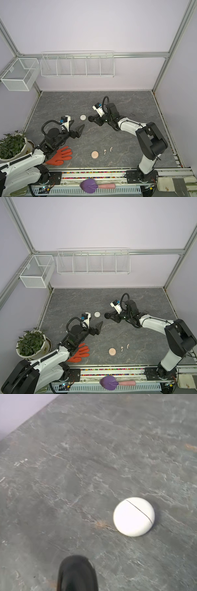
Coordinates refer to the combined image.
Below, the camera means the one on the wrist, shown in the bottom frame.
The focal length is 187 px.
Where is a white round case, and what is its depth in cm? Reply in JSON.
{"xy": [134, 516], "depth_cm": 23.0}
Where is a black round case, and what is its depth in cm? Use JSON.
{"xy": [75, 578], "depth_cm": 8.7}
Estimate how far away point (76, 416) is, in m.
0.442
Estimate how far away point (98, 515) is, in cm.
27.5
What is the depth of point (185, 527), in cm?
21.9
